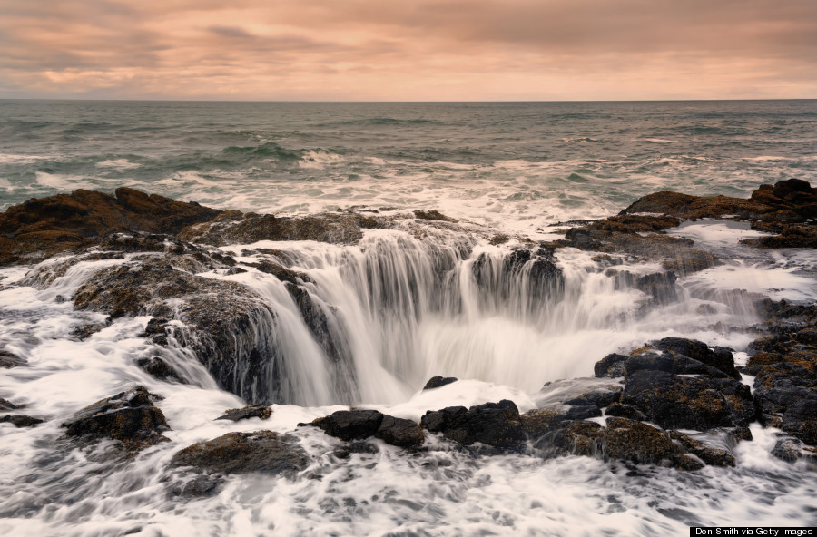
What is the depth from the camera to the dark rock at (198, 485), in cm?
354.7
